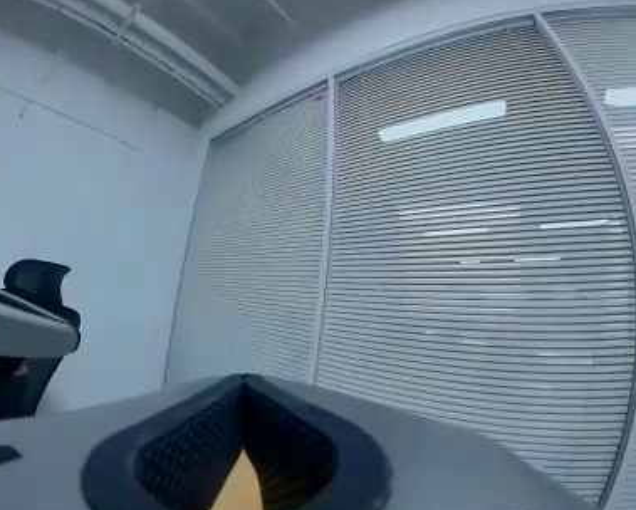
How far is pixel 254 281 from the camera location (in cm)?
123.9

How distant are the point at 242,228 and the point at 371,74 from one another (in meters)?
1.086

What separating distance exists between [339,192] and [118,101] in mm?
1850

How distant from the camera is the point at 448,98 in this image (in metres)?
0.947

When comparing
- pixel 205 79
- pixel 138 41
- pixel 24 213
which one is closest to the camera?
pixel 24 213

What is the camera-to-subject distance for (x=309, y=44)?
150.1 cm

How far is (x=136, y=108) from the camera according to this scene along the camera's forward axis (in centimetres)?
151.0

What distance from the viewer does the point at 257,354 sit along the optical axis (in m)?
1.111

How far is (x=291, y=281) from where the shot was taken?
3.713 feet

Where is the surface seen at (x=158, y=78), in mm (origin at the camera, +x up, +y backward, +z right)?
(1617, -1684, -1326)

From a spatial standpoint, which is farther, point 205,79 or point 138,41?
point 205,79

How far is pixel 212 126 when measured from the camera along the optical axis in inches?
73.51

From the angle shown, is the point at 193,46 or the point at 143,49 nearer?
the point at 143,49

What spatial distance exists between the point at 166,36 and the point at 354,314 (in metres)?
2.082

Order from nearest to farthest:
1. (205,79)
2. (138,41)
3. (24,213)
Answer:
(24,213), (138,41), (205,79)

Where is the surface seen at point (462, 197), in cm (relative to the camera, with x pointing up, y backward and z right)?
(19.5, -85.6, 50.5)

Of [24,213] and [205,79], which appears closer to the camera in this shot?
[24,213]

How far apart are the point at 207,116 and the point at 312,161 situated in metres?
1.423

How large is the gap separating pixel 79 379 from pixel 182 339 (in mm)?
710

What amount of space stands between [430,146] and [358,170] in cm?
30.7

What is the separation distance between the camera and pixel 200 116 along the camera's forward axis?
2.021 metres

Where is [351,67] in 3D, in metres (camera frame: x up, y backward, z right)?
(1.007, -1.230, 0.228)

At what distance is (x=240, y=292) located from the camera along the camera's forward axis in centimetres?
126.7
